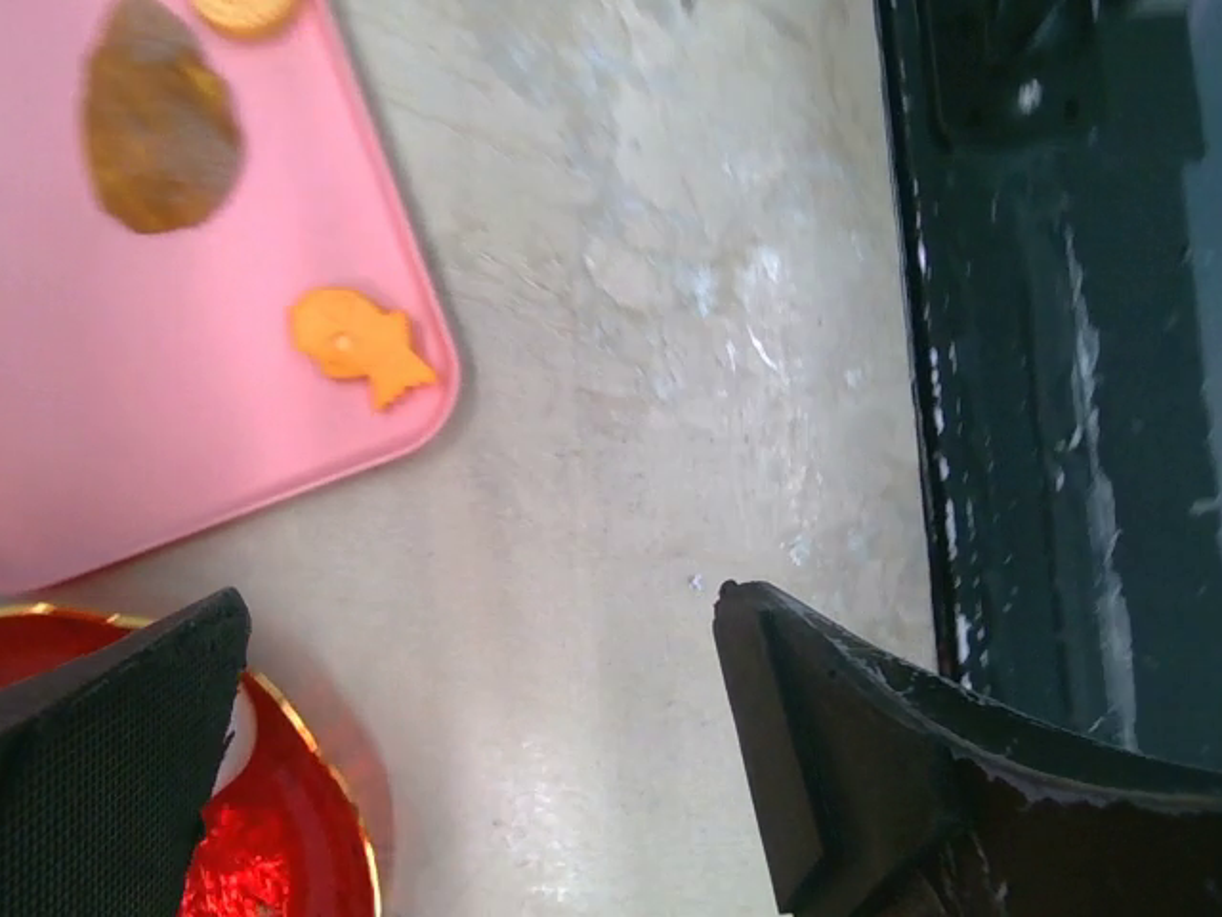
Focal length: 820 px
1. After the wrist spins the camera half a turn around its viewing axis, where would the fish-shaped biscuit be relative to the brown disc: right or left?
Left.
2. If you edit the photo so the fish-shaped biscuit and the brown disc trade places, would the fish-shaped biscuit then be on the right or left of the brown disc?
Left.
